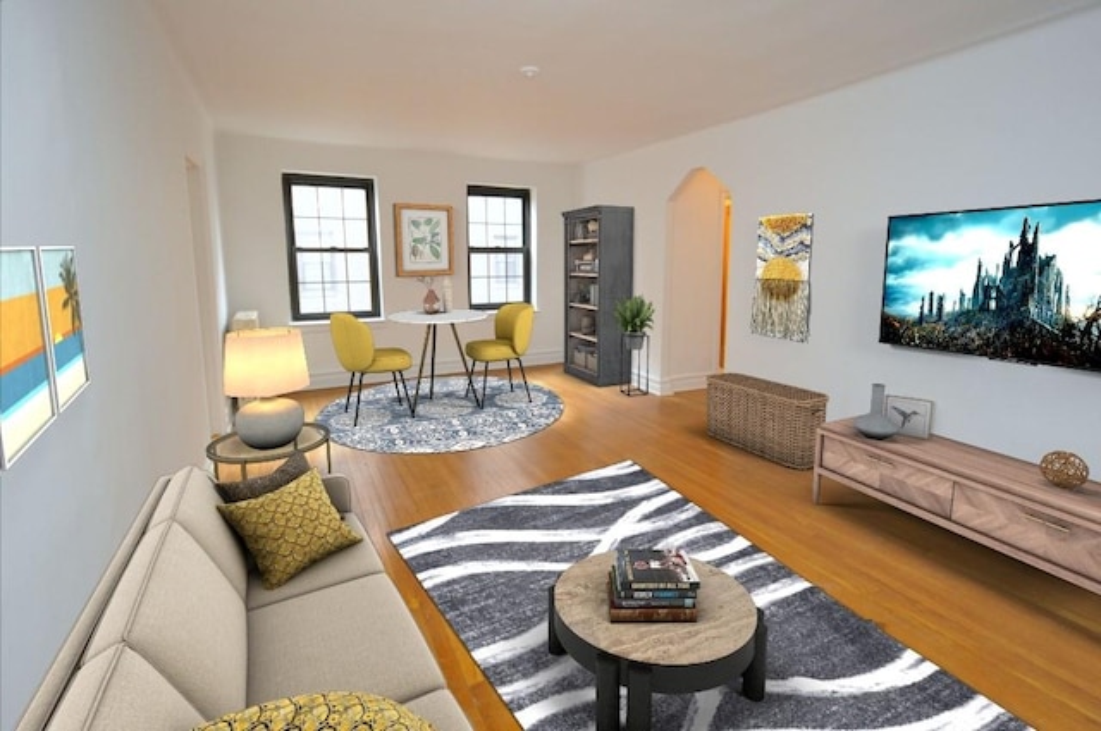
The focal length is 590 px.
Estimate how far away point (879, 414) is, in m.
3.131
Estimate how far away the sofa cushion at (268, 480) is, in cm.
213.2
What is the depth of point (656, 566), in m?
1.848
